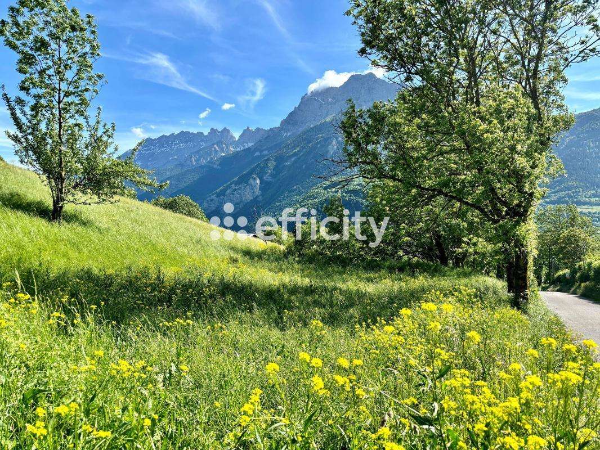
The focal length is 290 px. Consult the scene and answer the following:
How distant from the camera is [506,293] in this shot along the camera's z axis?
12484mm

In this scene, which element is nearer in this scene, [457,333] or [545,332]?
[457,333]

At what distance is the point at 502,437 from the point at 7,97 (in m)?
17.0

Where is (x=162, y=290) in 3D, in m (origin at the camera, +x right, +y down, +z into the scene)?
(-4.14, 1.98, 8.82)

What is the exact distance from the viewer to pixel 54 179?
12.4 meters

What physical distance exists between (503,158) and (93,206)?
2136 cm

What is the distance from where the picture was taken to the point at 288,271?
15.8m

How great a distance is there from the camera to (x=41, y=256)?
916cm

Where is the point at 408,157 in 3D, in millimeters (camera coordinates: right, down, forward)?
(4237, -2652, 11406)

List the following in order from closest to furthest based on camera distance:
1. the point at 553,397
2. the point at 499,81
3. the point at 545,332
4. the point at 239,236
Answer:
the point at 553,397 < the point at 545,332 < the point at 499,81 < the point at 239,236

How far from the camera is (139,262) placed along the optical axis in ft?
38.2

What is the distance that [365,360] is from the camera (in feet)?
15.2

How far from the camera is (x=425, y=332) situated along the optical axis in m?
6.06

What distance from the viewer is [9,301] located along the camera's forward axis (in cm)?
485

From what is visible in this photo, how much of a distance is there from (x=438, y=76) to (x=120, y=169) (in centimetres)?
1400

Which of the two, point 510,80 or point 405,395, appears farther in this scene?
point 510,80

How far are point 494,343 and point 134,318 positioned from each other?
7113 mm

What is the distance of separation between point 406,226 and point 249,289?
1039 cm

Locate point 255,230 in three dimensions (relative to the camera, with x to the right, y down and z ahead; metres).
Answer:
(-5.29, 0.64, 34.91)

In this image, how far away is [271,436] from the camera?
2781mm

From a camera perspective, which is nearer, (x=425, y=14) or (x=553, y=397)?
(x=553, y=397)

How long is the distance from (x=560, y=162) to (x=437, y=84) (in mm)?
6253

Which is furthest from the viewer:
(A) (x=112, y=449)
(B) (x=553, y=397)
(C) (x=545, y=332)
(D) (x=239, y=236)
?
(D) (x=239, y=236)
